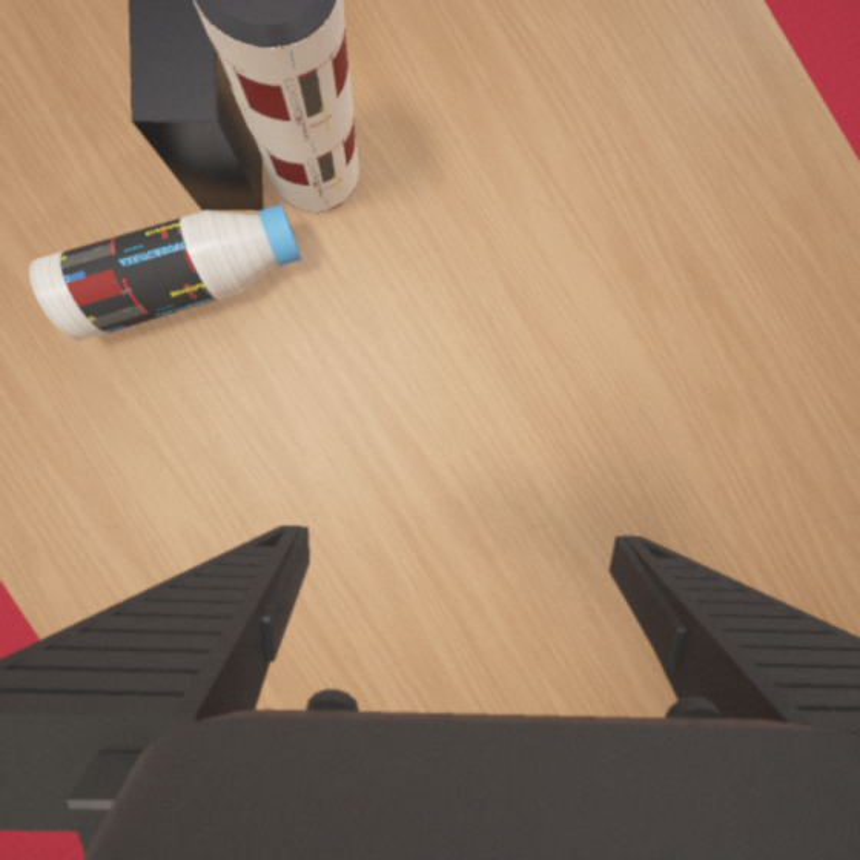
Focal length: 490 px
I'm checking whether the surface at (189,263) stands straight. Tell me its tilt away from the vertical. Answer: 65°.
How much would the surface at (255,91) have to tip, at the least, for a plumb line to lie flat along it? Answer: 0°.
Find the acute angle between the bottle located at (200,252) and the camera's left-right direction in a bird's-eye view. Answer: 19°.
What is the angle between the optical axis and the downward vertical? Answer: 5°.
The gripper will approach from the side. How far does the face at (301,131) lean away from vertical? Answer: 0°.
